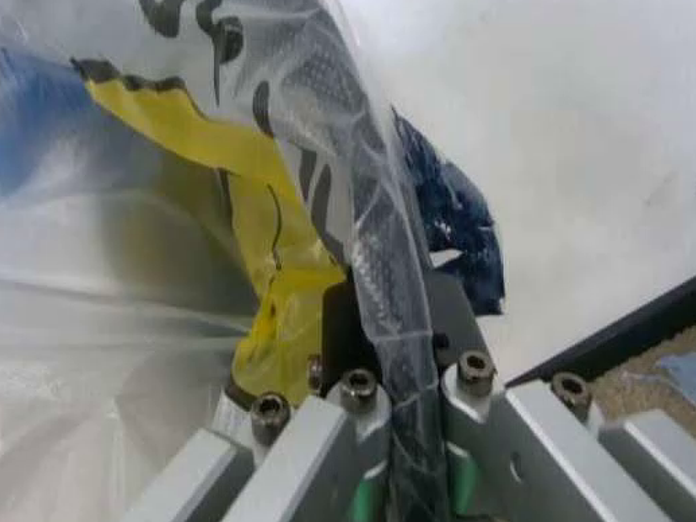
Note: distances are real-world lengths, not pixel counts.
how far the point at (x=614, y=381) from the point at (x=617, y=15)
30.8 cm
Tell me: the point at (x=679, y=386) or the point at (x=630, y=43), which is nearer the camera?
the point at (x=630, y=43)
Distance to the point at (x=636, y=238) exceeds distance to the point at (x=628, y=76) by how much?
7.6 cm
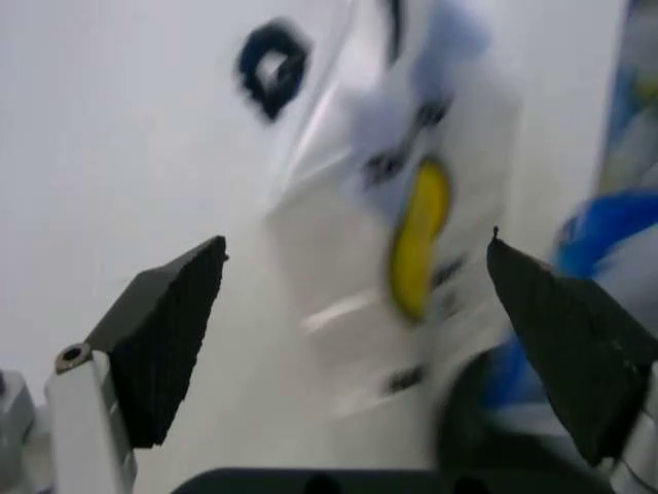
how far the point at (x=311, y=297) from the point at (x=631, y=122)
73.8 cm
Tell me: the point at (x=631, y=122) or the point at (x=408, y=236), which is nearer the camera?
the point at (x=408, y=236)
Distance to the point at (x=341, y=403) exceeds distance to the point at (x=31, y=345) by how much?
17.2 cm
